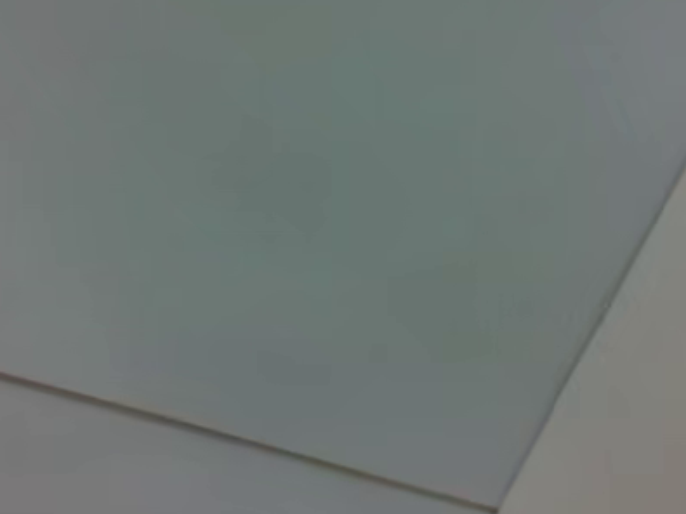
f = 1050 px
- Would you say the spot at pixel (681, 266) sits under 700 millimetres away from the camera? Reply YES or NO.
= YES.
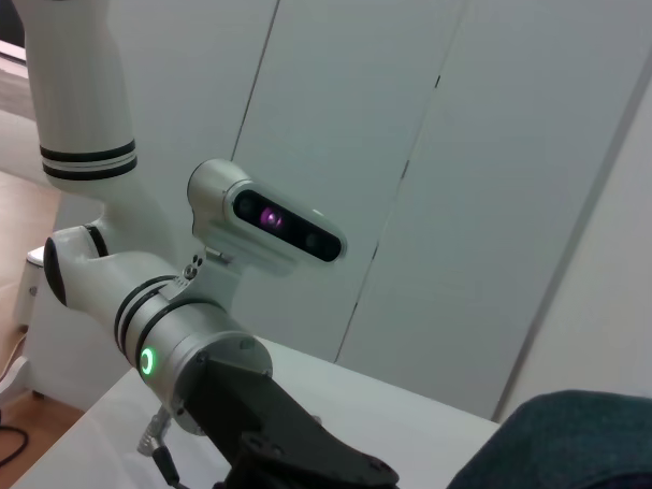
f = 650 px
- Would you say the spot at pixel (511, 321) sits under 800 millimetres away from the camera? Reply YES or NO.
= NO.
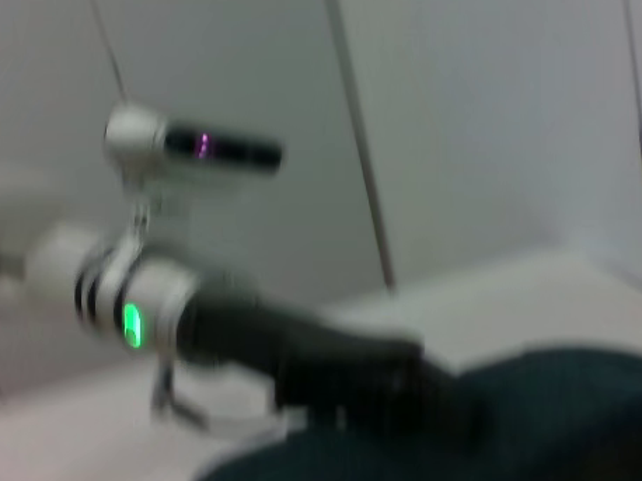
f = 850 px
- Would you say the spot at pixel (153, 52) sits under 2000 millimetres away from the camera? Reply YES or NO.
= YES.
